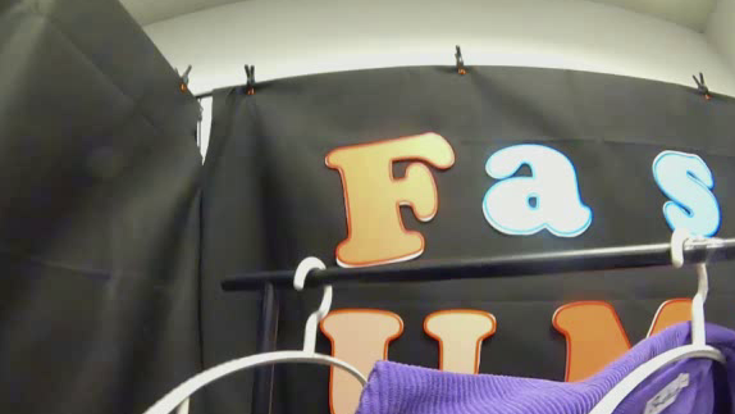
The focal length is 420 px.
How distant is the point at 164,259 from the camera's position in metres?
0.702

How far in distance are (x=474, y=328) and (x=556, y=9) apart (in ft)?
9.029

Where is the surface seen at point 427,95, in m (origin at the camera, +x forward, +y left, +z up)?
(0.993, -0.156, 0.319)

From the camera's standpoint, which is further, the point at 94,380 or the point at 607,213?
the point at 607,213

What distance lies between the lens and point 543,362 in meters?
0.629

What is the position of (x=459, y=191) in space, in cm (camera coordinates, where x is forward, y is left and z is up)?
(82.8, -18.8, 4.0)

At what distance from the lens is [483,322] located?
672 millimetres

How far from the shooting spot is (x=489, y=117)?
0.927 meters

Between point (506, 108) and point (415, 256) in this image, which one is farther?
point (506, 108)

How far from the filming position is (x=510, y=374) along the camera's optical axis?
63.1 centimetres

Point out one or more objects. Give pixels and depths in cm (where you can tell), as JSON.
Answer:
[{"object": "black rail", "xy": [566, 259], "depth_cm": 25.6}, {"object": "bare white hanger", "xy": [227, 410]}]

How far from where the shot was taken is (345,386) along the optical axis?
69.5 cm

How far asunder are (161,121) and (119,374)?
63.6cm

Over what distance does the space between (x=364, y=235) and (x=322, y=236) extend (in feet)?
0.296

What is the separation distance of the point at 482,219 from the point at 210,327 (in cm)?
60.1

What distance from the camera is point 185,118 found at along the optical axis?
38.17 inches

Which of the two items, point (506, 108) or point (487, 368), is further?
point (506, 108)

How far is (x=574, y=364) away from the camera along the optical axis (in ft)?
2.010
